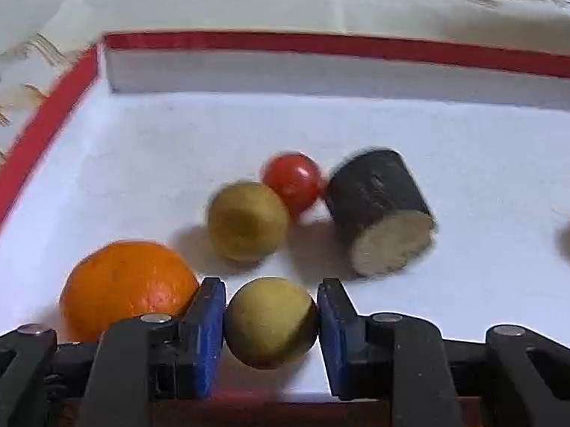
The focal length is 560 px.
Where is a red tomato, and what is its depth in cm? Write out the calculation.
Pixel: (292, 180)
Opposite edges: (275, 156), (315, 204)
Apparent size = √((315 − 275)² + (204 − 156)²) = 62 px
Physical size ≈ 2.4 cm
Distance = focal length × physical size ÷ apparent size = 560 × 2.4 ÷ 62 = 21.7 cm
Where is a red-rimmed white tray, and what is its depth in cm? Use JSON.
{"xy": [14, 184], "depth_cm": 19.7}
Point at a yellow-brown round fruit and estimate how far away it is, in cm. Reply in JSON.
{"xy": [271, 322], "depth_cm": 13.4}
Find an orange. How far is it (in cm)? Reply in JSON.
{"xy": [125, 285], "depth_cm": 14.3}
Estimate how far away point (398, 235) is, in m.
0.188
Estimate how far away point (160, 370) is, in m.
0.092
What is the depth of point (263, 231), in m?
0.192
